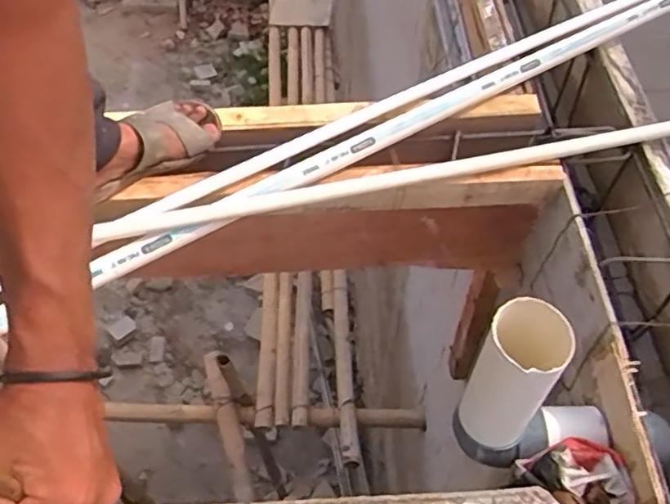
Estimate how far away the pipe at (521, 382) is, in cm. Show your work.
Endpoints: (549, 304), (472, 459)
Physical size: about 18.5 cm
Apparent size = sqrt((549 - 472)^2 + (459 - 304)^2) = 173 px
Focal length: about 650 px
Distance from the camera = focal length * physical size / apparent size = 650 * 18.5 / 173 = 69.5 cm
